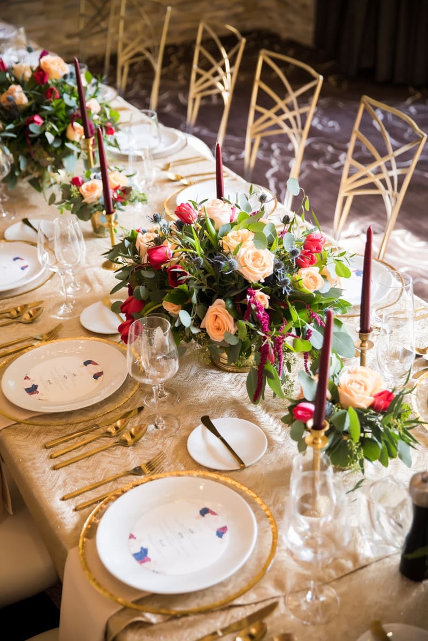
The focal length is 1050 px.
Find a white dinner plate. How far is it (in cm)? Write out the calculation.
Location: (176, 535)
Opposite edges: (96, 544), (255, 525)
Apparent size = √((255 − 96)² + (544 − 525)²) = 160 px
Physical size ≈ 27.1 cm
Distance = focal length × physical size ÷ apparent size = 1050 × 27.1 ÷ 160 = 177.8 cm
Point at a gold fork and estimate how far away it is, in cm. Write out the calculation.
Location: (121, 474)
Opposite edges: (61, 499), (165, 458)
Apparent size = √((165 − 61)² + (499 − 458)²) = 112 px
Physical size ≈ 20.6 cm
Distance = focal length × physical size ÷ apparent size = 1050 × 20.6 ÷ 112 = 193.1 cm
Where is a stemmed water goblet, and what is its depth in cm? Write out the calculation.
Location: (153, 362)
Opposite edges: (147, 317), (166, 433)
Apparent size = √((166 − 147)² + (433 − 317)²) = 118 px
Physical size ≈ 21.7 cm
Distance = focal length × physical size ÷ apparent size = 1050 × 21.7 ÷ 118 = 193.1 cm
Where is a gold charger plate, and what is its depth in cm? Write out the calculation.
Location: (204, 595)
Opposite edges: (83, 566), (275, 547)
Apparent size = √((275 − 83)² + (566 − 547)²) = 193 px
Physical size ≈ 31.8 cm
Distance = focal length × physical size ÷ apparent size = 1050 × 31.8 ÷ 193 = 173.0 cm
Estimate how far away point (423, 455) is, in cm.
193.8
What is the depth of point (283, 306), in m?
2.02
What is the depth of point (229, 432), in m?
2.02
